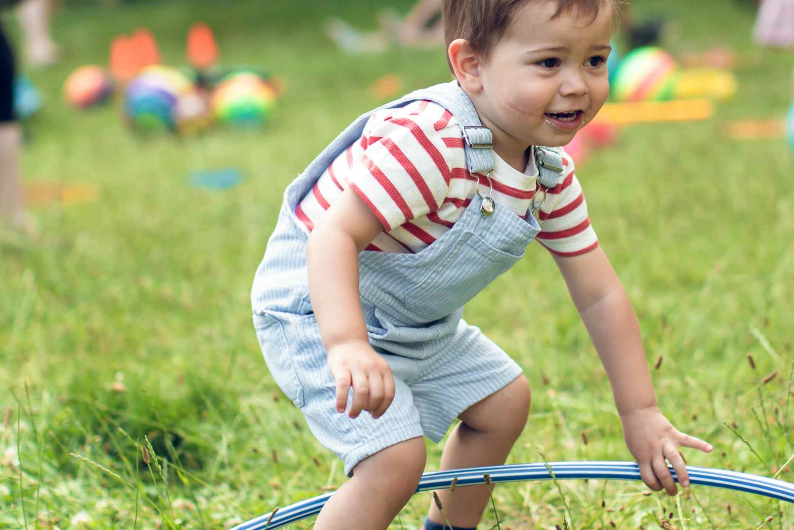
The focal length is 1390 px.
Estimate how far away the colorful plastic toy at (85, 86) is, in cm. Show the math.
Endpoints: (63, 87), (112, 87)
True span ≈ 30.8 cm
Apparent span = 112 - 63 = 49 px
Depth = focal length × true span / apparent span = 1390 × 30.8 / 49 = 873.7 cm
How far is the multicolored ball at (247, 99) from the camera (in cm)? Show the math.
Endpoints: (210, 99), (277, 99)
True span ≈ 36.3 cm
Apparent span = 277 - 210 = 67 px
Depth = focal length × true span / apparent span = 1390 × 36.3 / 67 = 753.1 cm
